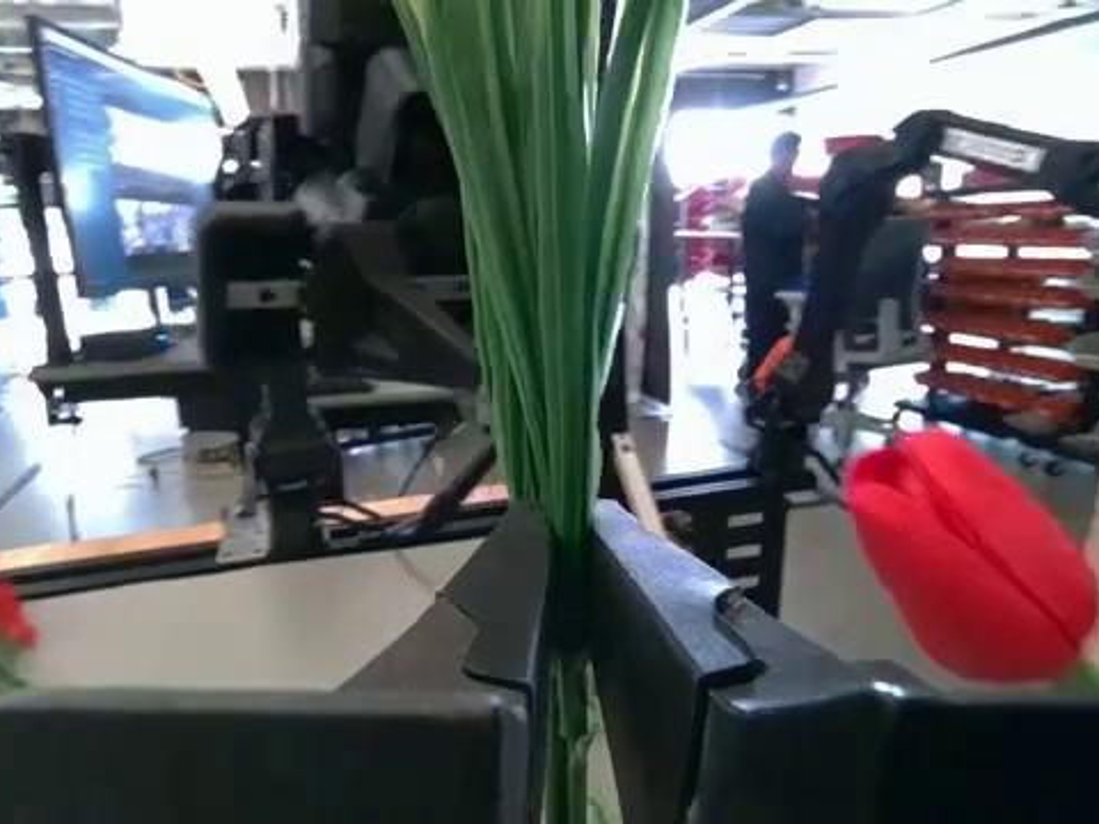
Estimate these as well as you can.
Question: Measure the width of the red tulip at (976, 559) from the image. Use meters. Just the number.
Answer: 0.029

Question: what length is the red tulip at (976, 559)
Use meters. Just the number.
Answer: 0.047

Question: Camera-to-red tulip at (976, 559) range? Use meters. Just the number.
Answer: 0.124

